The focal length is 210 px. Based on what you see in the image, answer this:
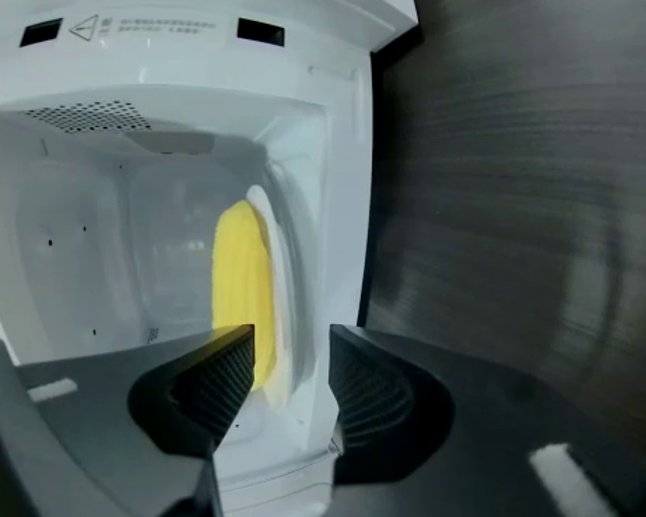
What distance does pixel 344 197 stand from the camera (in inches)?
4.09

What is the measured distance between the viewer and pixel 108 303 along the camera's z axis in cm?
18.1

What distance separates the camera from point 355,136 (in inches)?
3.77

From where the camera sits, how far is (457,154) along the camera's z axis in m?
0.079

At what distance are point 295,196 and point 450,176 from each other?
0.085 metres

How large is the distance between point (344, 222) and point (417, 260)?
42mm

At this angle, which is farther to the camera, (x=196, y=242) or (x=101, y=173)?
(x=196, y=242)

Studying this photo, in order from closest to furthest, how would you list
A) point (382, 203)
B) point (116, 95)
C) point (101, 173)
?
point (116, 95)
point (382, 203)
point (101, 173)

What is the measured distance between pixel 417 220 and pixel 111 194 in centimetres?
31.1

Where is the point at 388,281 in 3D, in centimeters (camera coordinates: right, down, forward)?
(3.9, 1.4, 12.6)

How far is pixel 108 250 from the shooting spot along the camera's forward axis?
179 millimetres

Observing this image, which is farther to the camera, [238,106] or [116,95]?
[238,106]

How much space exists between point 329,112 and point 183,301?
0.333 m

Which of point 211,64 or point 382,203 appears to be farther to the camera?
point 382,203

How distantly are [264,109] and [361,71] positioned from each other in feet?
0.181

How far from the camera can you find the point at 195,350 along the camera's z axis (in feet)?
0.217

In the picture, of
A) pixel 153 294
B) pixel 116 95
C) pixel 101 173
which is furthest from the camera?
pixel 153 294

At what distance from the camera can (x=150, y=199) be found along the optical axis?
0.215 m

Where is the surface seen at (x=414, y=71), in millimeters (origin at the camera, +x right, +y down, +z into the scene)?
(52, -95, 83)

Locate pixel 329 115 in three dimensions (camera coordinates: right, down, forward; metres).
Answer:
(0.005, -0.068, 0.087)

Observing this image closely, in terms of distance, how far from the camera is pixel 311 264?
0.117 meters

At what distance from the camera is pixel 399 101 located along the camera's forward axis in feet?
0.318

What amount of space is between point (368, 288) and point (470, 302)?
6.5cm
